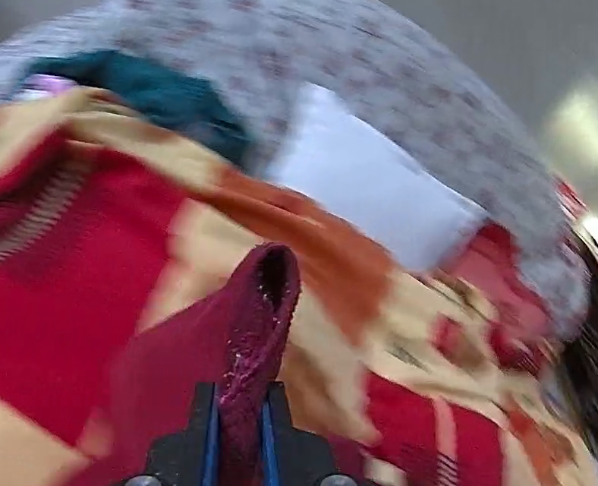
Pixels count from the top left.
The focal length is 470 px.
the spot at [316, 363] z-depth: 414 mm
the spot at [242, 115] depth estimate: 791 mm
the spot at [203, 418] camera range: 94 mm
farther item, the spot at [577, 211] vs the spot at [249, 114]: the spot at [577, 211]
